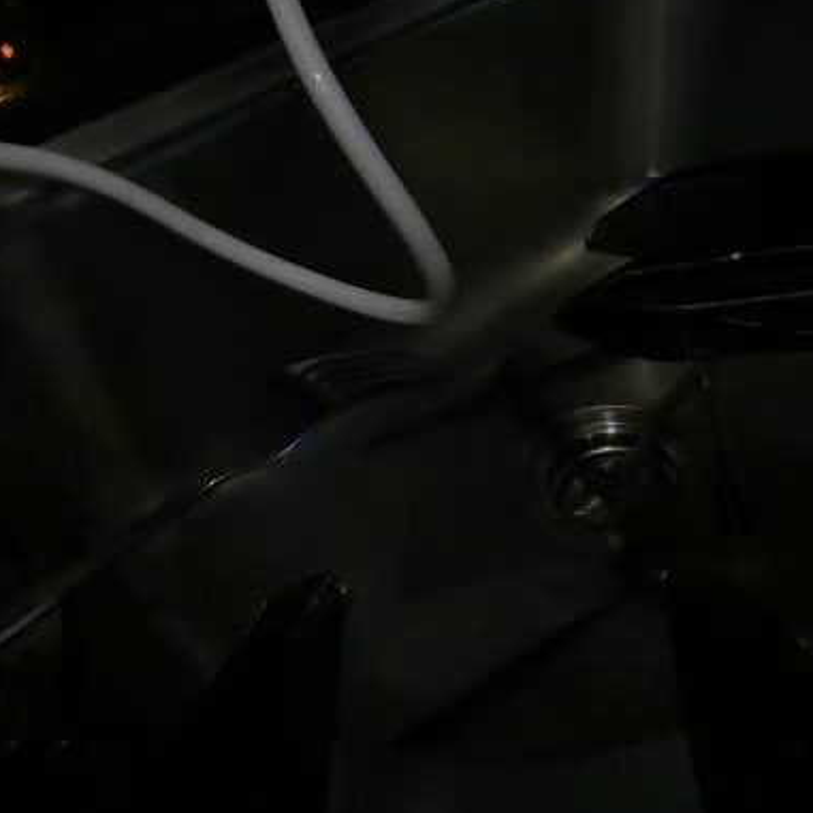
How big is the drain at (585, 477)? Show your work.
Actual size ≈ 7.7 cm
Edges: (545, 499), (660, 438)
Apparent size = √((660 − 545)² + (499 − 438)²) = 130 px
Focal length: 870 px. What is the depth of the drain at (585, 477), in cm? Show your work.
Depth = focal length × actual size ÷ apparent size = 870 × 7.7 ÷ 130 = 51.5 cm
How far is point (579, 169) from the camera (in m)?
0.58
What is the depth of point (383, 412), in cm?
52.4
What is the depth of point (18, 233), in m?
0.36
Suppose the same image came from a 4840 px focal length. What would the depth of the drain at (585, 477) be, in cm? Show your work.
Depth = focal length × actual size ÷ apparent size = 4840 × 7.7 ÷ 130 = 286.7 cm
